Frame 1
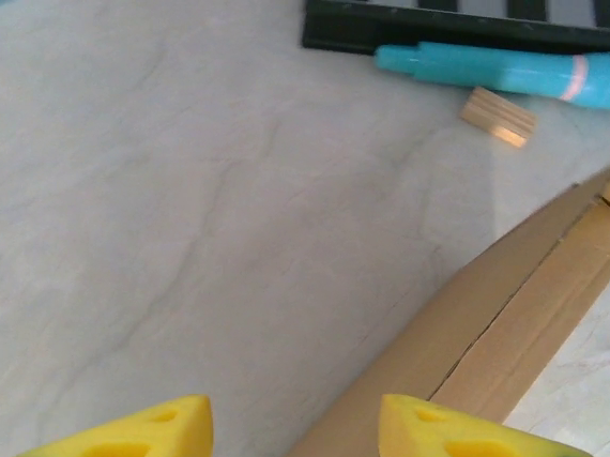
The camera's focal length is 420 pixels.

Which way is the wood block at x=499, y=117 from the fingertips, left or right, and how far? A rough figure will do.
182 millimetres to the right
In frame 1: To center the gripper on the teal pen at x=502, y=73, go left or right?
Right
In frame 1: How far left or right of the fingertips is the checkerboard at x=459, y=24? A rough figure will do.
145 millimetres to the right
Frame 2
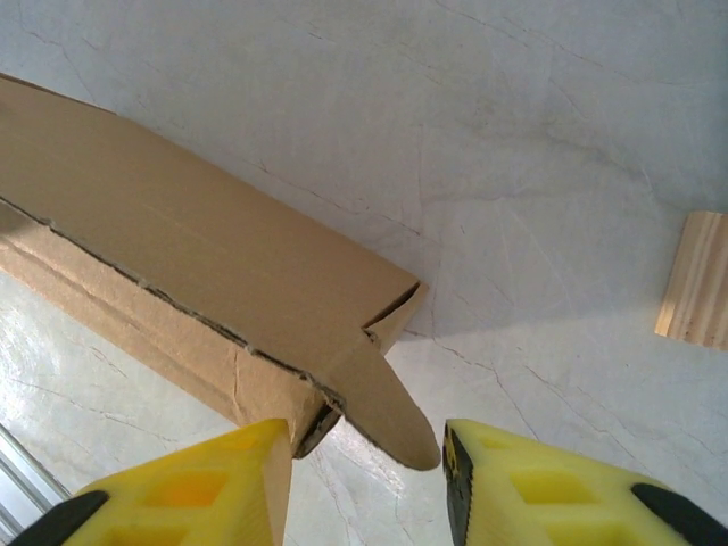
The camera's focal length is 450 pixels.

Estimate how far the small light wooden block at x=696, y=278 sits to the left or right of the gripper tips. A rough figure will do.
151 millimetres to the right
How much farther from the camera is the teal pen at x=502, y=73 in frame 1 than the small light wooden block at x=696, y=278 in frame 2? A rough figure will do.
163 millimetres
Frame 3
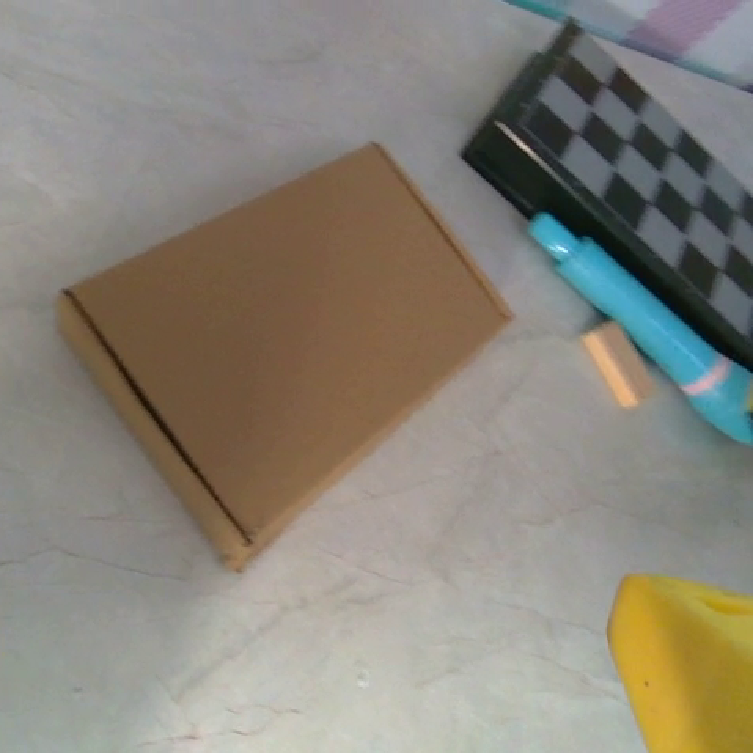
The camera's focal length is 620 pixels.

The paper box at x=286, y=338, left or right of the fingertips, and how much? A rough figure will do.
4 millimetres to the left
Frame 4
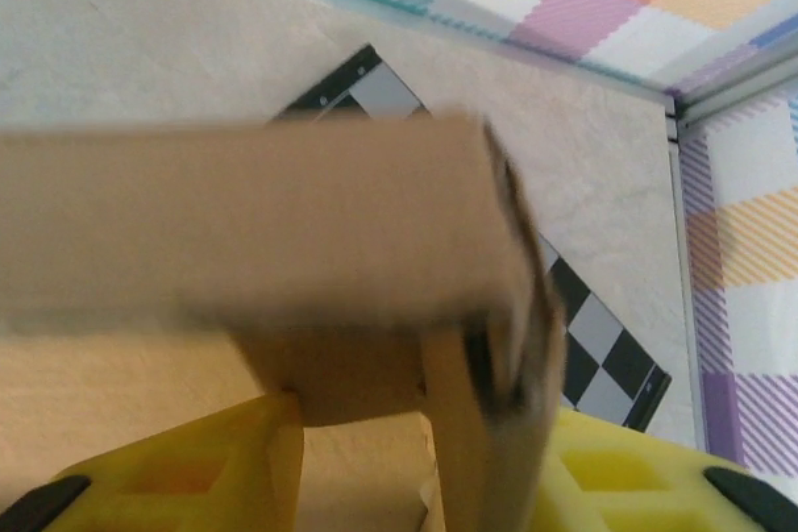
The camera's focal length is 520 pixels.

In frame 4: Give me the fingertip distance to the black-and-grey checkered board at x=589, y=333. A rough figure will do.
343 millimetres
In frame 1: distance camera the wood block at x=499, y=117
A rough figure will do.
366 millimetres
